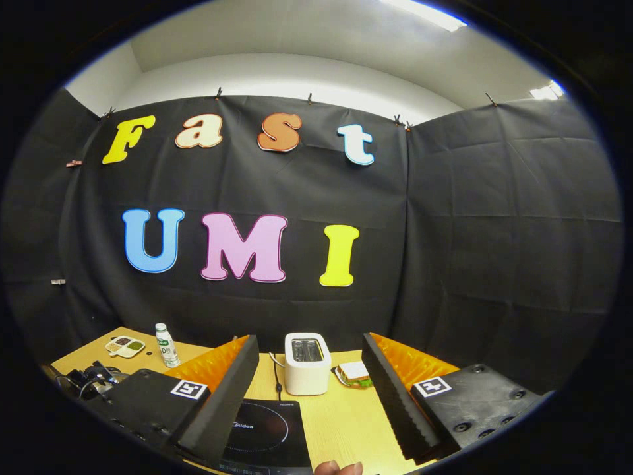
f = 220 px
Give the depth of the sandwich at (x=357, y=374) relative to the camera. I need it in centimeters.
About 51.3 centimeters.

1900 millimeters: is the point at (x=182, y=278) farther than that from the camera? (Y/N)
N.

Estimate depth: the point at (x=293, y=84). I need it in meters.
About 1.041 meters.

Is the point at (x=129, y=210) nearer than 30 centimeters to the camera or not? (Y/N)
N.

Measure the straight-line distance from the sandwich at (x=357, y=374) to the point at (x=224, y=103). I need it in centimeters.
About 149.2 centimeters.

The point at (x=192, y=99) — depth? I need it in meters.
About 0.786 meters.

